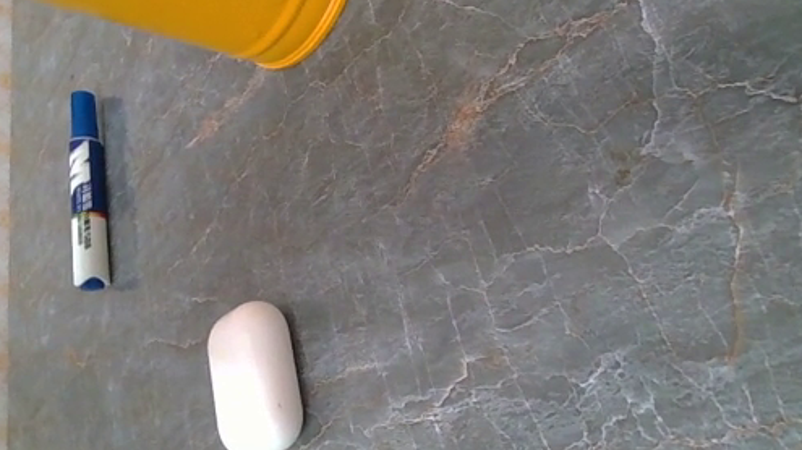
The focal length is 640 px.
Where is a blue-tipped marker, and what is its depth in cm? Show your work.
Location: (89, 211)
Edge pixels: (85, 91), (92, 290)
Apparent size = √((92 − 85)² + (290 − 91)²) = 199 px
Physical size ≈ 12.9 cm
Depth = focal length × physical size ÷ apparent size = 640 × 12.9 ÷ 199 = 41.5 cm
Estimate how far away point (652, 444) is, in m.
0.150
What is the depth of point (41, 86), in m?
0.510
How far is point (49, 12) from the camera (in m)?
0.497
